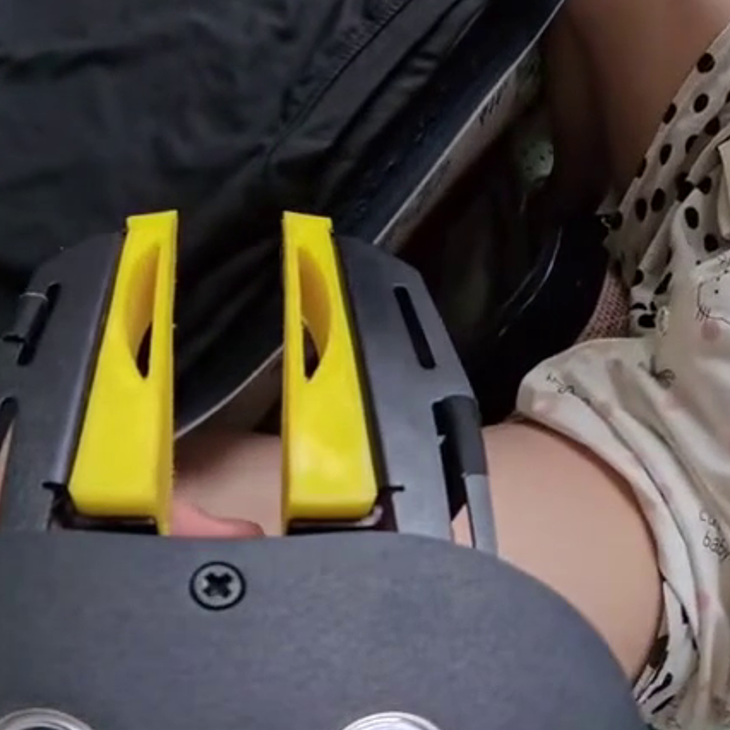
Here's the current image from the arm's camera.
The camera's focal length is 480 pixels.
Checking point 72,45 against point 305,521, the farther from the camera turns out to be point 72,45.
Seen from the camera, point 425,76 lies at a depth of 24.2 cm.
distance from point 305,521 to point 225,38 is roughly 27.5 cm
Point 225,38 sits 23.0 cm from the camera.
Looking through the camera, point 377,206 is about 23.3 cm away.
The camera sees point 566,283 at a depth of 46.7 cm.
